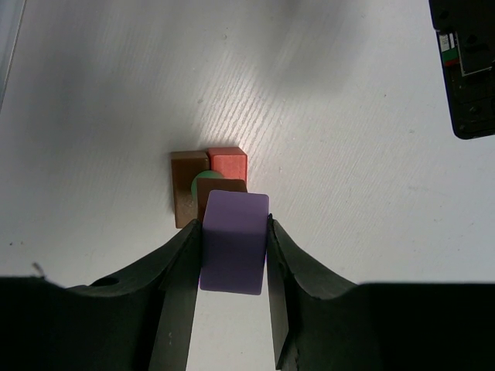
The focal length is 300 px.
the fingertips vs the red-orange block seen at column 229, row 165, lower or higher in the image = lower
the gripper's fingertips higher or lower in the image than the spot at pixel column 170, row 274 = higher
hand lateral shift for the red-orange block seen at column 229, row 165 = 0.4 inches to the left
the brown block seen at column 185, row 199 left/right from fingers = 1.8 inches to the left
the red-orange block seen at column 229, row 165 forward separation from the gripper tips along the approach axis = 3.5 inches
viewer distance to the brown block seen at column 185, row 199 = 9.8 inches
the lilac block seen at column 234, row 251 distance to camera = 5.4 inches
